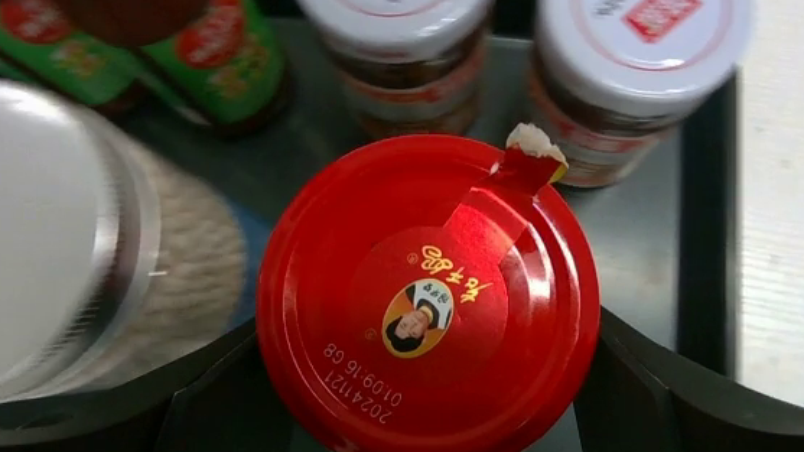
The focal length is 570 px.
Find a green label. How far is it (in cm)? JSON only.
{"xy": [223, 64], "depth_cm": 20.1}
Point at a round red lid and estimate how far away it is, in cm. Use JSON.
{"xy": [427, 311], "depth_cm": 10.5}
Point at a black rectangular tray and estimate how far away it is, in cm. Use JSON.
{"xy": [661, 230], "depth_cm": 24.7}
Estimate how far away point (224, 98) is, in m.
0.219
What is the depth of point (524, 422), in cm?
10.2
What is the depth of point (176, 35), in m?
0.176
